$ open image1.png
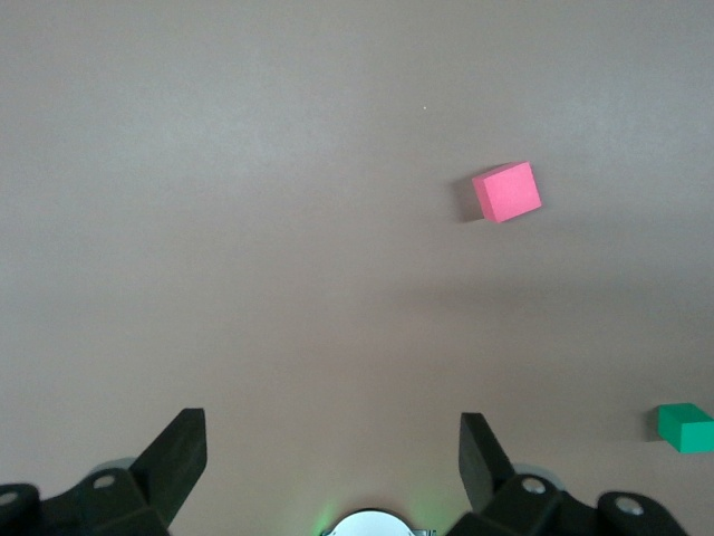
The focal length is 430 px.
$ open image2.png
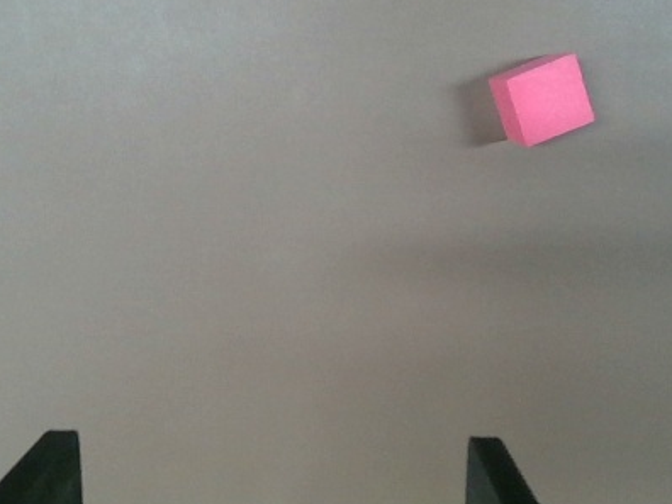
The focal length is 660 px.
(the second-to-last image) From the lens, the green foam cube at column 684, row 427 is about 24.2 in away.
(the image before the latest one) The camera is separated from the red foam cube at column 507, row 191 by 21.2 in.
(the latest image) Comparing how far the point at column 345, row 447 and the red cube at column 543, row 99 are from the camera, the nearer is the red cube at column 543, row 99.
